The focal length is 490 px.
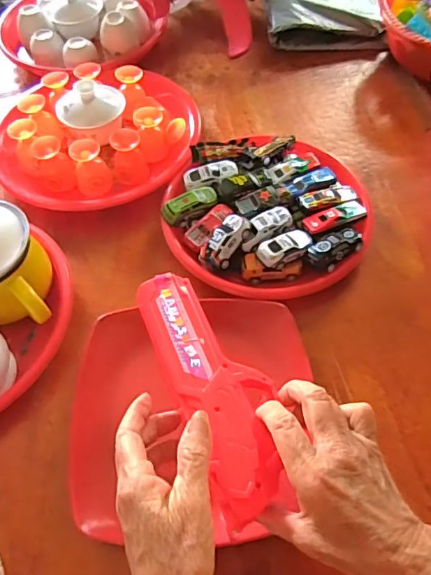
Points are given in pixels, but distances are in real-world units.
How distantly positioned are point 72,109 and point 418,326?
46.1 centimetres

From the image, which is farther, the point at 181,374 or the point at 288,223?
the point at 288,223

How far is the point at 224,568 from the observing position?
0.389m

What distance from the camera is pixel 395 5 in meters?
0.675

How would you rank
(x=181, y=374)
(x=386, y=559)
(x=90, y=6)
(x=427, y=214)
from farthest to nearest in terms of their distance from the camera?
(x=90, y=6) → (x=427, y=214) → (x=181, y=374) → (x=386, y=559)

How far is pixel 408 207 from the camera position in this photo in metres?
0.569

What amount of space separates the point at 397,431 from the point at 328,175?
0.909 feet

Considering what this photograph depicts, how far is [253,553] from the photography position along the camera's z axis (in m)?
0.394

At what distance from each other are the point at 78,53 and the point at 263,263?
0.438 meters

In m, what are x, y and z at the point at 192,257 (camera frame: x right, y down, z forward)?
(-0.024, -0.032, 0.511)

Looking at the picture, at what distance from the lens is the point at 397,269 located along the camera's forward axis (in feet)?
1.692

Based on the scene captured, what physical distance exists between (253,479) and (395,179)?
1.355 feet

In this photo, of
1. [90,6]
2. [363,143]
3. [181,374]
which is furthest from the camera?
[90,6]

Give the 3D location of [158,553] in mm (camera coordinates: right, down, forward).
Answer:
(-32, 150, 290)

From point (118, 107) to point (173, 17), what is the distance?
0.971ft

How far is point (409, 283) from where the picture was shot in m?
0.507

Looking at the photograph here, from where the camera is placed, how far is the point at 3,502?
42.0 centimetres

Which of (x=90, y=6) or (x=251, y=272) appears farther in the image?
(x=90, y=6)

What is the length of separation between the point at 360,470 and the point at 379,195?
0.359 metres

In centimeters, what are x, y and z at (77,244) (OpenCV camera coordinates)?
(-15.3, -4.9, 54.9)

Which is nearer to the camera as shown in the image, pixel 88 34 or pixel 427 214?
pixel 427 214

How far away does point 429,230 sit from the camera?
54.5 cm

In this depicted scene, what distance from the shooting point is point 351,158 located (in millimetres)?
597
